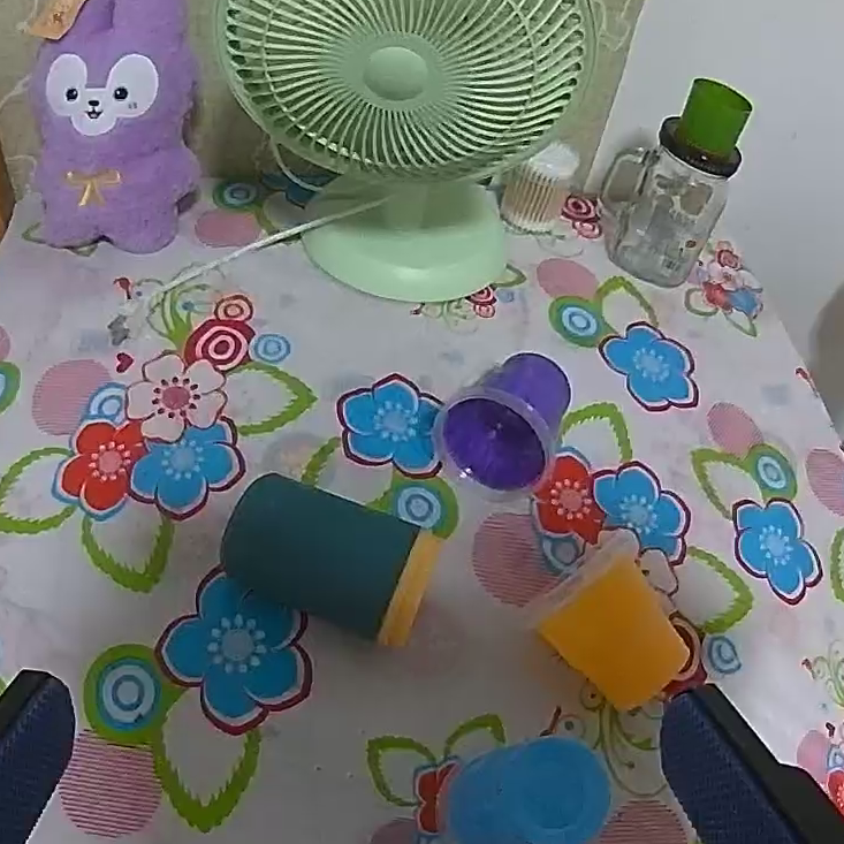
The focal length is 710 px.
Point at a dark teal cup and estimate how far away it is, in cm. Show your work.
Location: (328, 556)
Edge pixels: (230, 517), (424, 594)
Size in pixels = sqrt((424 - 230)^2 + (594 - 517)^2) = 209 px
True size ≈ 10.8 cm
Depth = focal length * true size / size in pixels = 710 * 10.8 / 209 = 36.7 cm
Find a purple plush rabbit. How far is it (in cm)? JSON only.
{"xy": [115, 116], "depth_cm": 45.6}
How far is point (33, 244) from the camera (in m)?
0.546
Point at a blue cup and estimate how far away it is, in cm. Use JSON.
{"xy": [526, 798], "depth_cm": 27.3}
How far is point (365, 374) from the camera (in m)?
0.494
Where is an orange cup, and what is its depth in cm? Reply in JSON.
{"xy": [610, 623], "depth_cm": 34.6}
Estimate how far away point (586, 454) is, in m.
0.474
